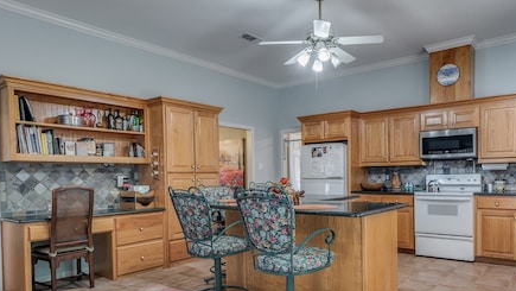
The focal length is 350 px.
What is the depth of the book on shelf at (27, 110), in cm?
358.8
